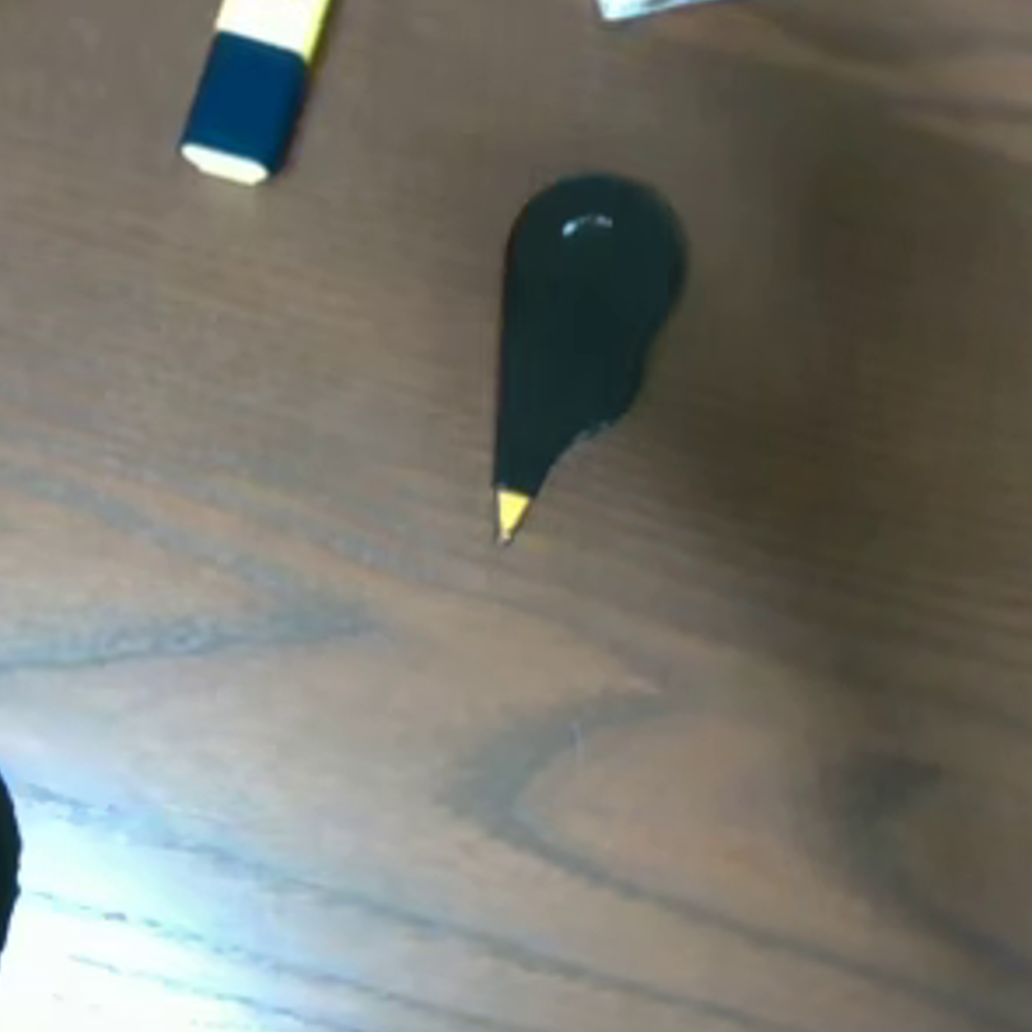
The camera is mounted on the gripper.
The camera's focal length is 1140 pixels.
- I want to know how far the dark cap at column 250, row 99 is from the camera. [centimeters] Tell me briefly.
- The distance from the camera to the dark cap at column 250, row 99 is 28.8 centimeters.
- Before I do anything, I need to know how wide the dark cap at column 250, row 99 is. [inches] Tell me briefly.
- The estimated width of the dark cap at column 250, row 99 is 1.0 inches.
